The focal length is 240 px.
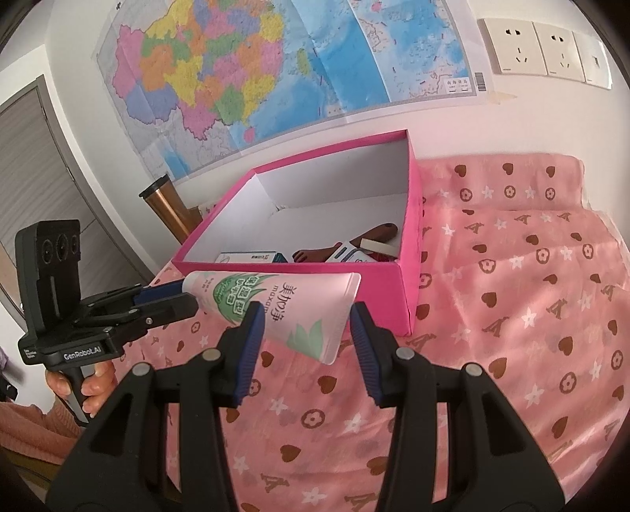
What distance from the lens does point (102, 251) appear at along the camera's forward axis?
1.077m

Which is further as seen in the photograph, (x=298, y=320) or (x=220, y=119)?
(x=220, y=119)

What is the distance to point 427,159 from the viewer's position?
322 millimetres

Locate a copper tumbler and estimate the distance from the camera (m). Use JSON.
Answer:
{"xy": [165, 205], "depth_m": 0.496}

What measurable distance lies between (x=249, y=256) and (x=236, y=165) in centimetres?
27.9

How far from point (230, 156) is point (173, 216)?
0.196 m

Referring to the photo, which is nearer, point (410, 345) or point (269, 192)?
point (410, 345)

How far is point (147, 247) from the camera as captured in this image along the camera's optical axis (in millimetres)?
1248

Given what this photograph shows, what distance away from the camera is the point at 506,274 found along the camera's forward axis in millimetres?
188

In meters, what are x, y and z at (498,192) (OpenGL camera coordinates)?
(0.286, 0.081, -0.269)

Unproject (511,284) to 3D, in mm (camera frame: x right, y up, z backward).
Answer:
(210, -38, -178)

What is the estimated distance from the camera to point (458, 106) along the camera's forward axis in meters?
0.249

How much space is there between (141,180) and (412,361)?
100.6cm

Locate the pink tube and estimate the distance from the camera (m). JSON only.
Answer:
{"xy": [276, 299], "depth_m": 0.136}

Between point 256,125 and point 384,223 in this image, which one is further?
point 256,125

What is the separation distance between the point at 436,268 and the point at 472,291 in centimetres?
5.3

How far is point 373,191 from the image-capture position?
0.380 meters

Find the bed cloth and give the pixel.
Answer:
(512, 315)

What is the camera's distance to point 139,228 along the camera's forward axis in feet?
3.670

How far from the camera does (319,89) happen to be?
1.054 ft
